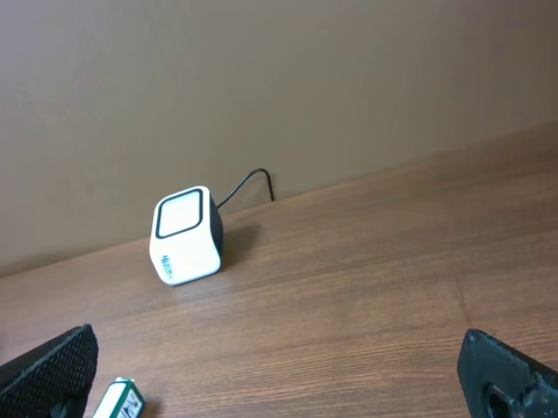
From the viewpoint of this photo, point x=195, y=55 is 55 cm away.
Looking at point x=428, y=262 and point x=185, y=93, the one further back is point x=185, y=93.
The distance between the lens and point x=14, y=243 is 75 cm.
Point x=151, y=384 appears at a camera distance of 36 cm.
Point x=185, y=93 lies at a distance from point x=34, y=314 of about 42 cm.
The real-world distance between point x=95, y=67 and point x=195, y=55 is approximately 16 cm.
